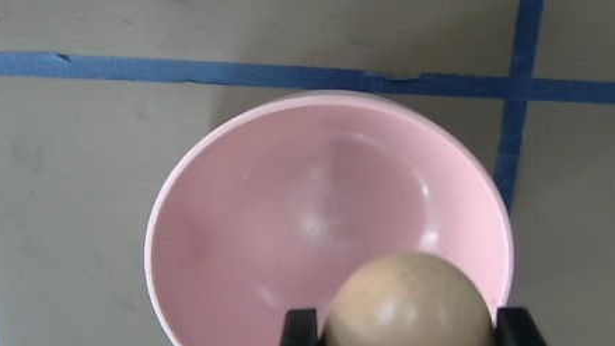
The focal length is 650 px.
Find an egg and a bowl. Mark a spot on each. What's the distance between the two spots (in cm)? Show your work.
Egg: pixel (409, 335), depth ≈ 14.0 cm
Bowl: pixel (318, 182), depth ≈ 27.4 cm
Offset across the image ≈ 3.3 cm
Depth offset = 27.4 - 14.0 = 13.4 cm
Total distance = √(offset across the image² + depth offset²) = √(3.3² + 13.4²) = 13.8 cm
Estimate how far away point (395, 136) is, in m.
0.247
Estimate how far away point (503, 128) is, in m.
0.276
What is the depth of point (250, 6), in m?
0.257
